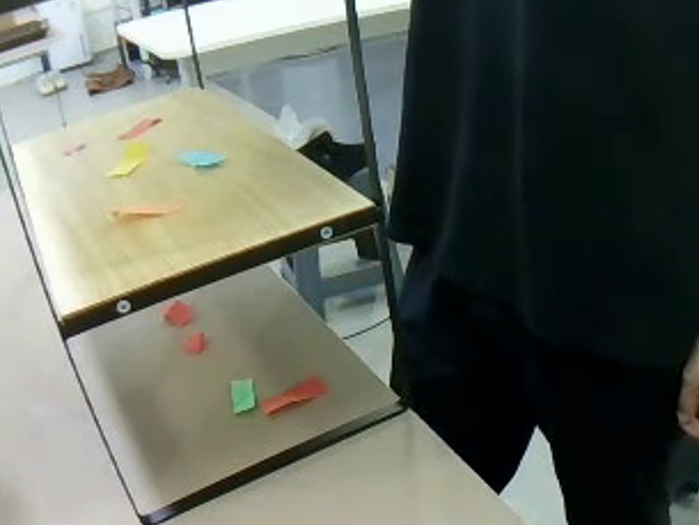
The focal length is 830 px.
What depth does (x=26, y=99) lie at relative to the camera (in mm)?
5182

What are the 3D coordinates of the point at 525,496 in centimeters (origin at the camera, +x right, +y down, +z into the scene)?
(35.8, 48.2, 162.6)

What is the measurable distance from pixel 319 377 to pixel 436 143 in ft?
0.835

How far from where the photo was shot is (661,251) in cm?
61.1

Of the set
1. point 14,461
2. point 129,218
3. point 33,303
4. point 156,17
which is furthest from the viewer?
point 156,17

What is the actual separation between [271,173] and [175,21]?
68.33 inches

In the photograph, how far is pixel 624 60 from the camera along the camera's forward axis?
56.0cm

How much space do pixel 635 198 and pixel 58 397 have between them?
49.9cm

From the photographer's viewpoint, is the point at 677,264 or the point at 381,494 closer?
the point at 381,494

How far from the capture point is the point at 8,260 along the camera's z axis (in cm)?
94.3

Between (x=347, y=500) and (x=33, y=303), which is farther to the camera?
(x=33, y=303)

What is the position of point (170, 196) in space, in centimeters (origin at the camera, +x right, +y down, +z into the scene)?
(-12.7, -4.8, 57.7)

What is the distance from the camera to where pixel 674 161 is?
578 mm

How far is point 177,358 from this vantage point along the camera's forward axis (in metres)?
0.694

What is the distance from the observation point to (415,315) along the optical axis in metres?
0.859

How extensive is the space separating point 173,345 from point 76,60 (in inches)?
233.70

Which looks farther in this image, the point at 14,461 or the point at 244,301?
the point at 244,301

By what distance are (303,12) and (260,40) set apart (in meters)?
0.245

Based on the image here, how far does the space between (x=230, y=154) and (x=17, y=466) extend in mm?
291

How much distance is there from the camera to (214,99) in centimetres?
78.3

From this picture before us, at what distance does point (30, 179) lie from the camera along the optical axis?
665 millimetres

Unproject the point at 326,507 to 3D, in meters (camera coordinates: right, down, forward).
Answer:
(-0.017, 0.156, 0.513)

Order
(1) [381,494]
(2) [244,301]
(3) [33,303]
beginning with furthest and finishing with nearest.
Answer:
(3) [33,303] > (2) [244,301] > (1) [381,494]
